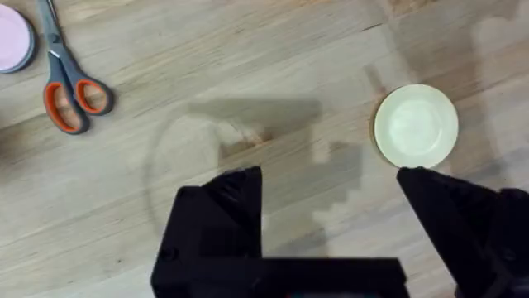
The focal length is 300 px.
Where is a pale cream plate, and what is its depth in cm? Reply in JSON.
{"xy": [416, 125], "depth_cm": 40.6}
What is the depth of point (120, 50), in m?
0.386
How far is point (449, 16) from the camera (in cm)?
40.7
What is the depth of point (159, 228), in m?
0.399
